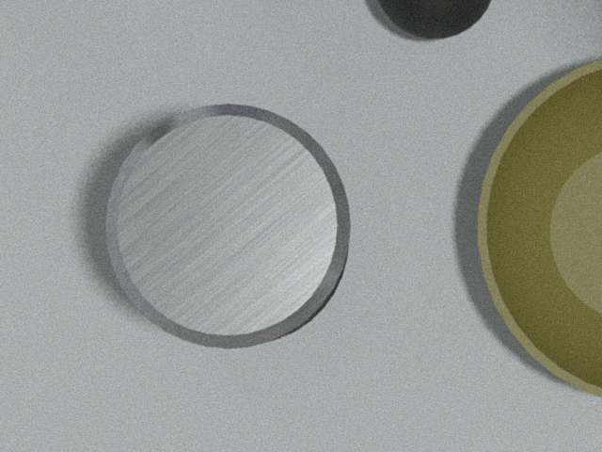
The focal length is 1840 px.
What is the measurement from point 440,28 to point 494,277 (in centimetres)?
8.8

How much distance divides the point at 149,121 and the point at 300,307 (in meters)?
0.141

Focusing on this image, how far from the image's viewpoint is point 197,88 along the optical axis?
664 mm

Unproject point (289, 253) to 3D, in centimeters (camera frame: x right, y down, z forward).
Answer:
(-0.4, 0.8, 55.0)

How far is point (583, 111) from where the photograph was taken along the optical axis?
643 millimetres

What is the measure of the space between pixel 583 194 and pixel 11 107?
8.19 inches

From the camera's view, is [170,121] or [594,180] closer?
[170,121]

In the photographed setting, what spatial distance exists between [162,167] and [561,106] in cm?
15.7

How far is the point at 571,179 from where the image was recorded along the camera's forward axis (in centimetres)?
65.6

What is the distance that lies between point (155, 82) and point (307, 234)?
0.452 ft

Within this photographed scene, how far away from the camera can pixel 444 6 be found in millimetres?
625

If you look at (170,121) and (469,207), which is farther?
(469,207)

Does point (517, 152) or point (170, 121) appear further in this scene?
point (517, 152)

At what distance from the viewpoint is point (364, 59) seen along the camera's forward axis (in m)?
0.664

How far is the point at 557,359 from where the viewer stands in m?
0.625

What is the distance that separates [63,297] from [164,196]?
12.3cm

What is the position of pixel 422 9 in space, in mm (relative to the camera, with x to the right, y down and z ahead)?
(42, -74, 627)

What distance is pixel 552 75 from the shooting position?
2.171 feet

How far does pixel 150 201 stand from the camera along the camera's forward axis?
0.552m

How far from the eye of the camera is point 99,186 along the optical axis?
663 mm

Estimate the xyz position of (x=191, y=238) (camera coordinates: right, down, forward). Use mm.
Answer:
(-33, 4, 551)
